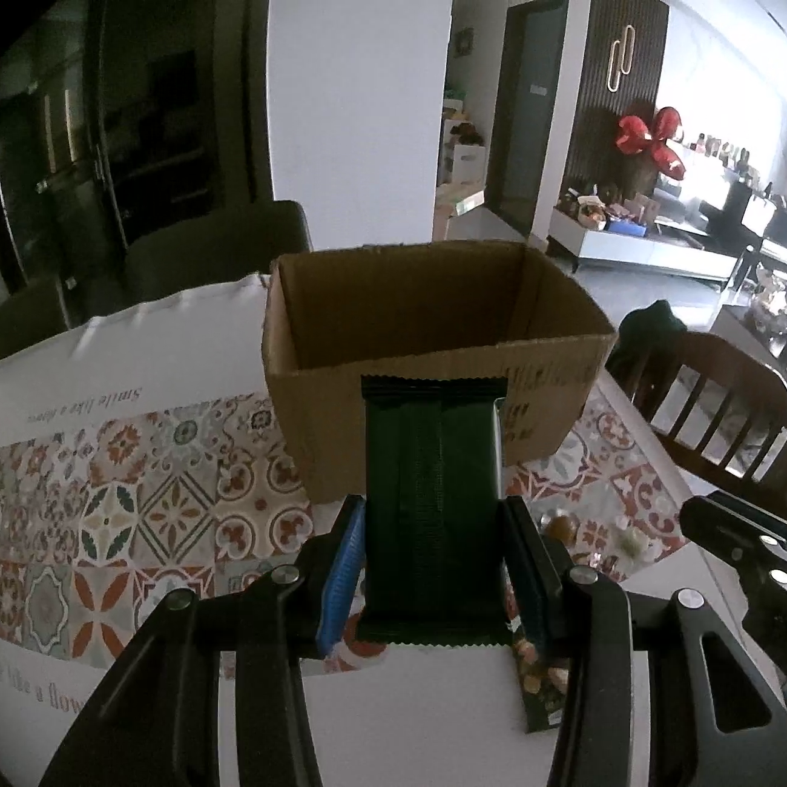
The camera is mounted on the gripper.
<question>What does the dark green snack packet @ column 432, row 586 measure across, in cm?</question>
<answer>4 cm</answer>
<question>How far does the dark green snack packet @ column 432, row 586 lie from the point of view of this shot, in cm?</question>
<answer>11 cm</answer>
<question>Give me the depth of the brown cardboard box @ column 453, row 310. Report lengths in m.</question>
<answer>0.36 m</answer>
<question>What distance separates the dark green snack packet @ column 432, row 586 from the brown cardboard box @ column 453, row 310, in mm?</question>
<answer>293 mm</answer>
